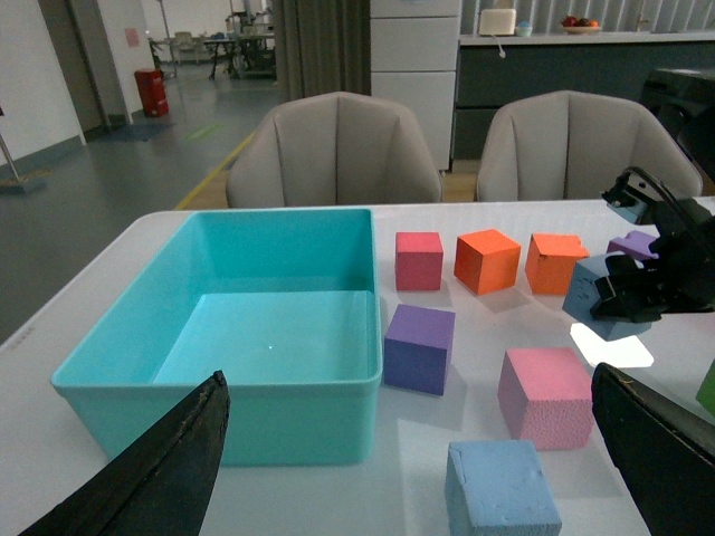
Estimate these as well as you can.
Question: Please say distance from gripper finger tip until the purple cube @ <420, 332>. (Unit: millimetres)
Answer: 320 millimetres

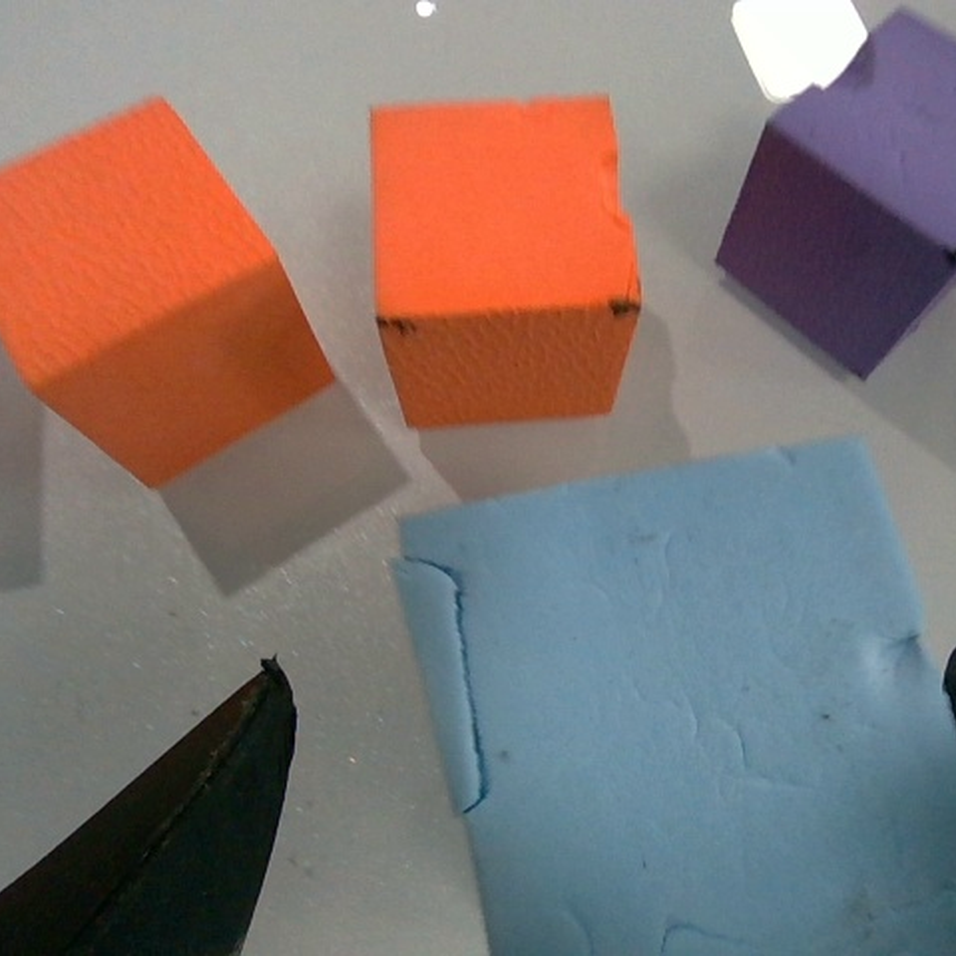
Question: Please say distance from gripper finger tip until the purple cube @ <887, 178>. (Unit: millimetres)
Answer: 148 millimetres

